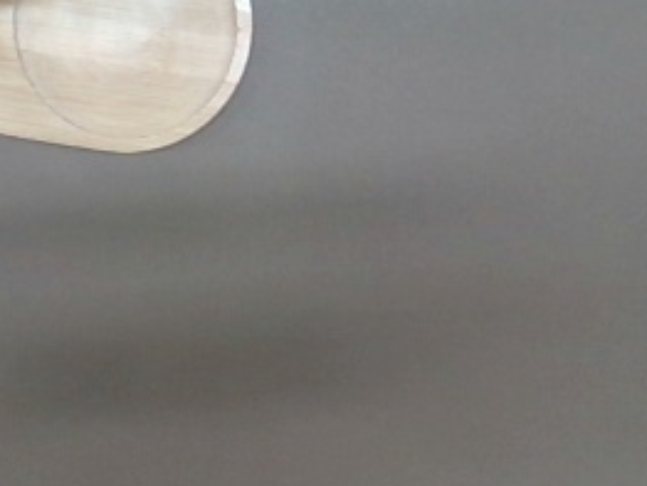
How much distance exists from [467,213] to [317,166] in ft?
0.30

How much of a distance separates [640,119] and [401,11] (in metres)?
0.15

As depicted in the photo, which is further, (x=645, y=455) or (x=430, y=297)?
(x=645, y=455)

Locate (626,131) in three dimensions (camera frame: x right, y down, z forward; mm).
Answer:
(169, -63, 568)

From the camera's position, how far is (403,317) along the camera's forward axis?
57.0 centimetres

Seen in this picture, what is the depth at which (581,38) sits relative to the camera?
1.817 ft

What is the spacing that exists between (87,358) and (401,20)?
26.1 centimetres

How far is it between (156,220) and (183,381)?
9.7 centimetres

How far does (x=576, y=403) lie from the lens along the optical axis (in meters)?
0.60

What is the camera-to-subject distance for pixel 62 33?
1.644 feet

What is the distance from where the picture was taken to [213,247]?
0.55 meters

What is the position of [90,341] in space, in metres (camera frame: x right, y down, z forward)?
(-0.136, 0.057, 0.545)

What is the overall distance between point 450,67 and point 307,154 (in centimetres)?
9.3

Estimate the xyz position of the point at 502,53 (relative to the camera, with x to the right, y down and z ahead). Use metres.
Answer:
(0.098, -0.106, 0.548)

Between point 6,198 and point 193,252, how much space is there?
0.362 ft

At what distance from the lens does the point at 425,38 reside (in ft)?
1.77

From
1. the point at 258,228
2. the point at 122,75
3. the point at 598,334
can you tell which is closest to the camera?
the point at 122,75

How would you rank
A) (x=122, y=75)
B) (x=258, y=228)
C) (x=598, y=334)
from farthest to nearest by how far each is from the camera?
(x=598, y=334), (x=258, y=228), (x=122, y=75)

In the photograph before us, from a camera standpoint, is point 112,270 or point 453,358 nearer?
point 112,270

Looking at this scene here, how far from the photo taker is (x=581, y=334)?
589 mm

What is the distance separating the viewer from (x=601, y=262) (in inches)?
22.90

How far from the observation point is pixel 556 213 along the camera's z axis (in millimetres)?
572

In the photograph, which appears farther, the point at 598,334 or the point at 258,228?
the point at 598,334
